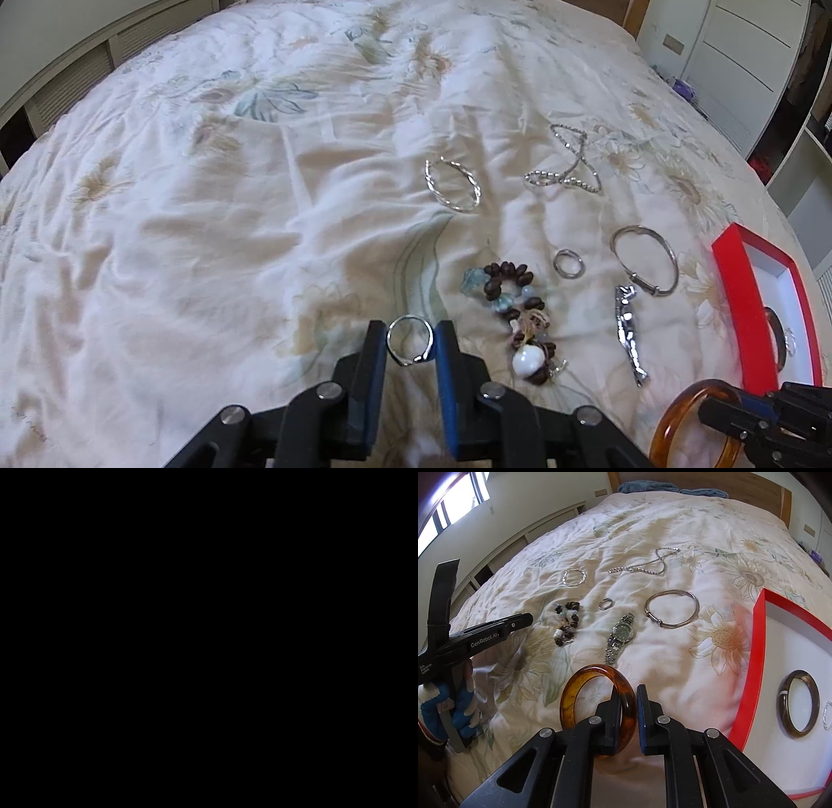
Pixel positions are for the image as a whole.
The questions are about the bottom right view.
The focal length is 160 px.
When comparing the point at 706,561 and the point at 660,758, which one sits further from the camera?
the point at 706,561

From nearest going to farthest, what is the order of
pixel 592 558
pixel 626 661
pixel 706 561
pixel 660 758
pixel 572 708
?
pixel 660 758
pixel 572 708
pixel 626 661
pixel 706 561
pixel 592 558

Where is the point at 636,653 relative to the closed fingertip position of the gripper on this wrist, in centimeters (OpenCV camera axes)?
(0.6, -3.0, 3.5)

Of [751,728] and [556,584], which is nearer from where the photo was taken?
[751,728]

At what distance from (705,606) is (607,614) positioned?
12.5 centimetres

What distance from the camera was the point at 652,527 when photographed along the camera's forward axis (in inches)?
12.28

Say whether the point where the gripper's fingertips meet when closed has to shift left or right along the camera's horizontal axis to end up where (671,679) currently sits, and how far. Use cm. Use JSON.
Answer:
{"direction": "right", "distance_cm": 3.7}

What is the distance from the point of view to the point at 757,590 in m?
0.172

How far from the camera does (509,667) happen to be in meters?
0.181

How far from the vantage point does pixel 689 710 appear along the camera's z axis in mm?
125

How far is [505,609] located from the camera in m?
0.240

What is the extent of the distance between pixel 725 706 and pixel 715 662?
0.142 feet

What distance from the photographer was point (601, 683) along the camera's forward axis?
152mm

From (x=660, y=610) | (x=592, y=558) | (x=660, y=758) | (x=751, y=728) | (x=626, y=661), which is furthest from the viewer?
(x=592, y=558)

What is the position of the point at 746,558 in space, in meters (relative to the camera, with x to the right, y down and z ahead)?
(0.241, -0.184, 0.222)

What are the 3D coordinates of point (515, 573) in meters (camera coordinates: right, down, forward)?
(-0.370, -0.242, 0.380)

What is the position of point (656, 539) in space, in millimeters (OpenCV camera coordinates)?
(61, -243, 294)

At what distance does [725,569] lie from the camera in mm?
201

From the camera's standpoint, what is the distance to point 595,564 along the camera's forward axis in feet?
0.837

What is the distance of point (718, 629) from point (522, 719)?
242 millimetres

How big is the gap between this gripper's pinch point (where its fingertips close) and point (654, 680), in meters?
0.026

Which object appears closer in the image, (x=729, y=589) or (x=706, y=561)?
(x=729, y=589)

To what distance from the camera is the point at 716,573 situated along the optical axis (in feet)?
0.637

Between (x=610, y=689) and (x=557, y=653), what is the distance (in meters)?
0.085

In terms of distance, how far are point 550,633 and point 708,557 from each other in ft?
0.953

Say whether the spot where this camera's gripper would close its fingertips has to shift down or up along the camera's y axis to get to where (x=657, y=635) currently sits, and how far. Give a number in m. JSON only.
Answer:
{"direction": "up", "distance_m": 0.051}
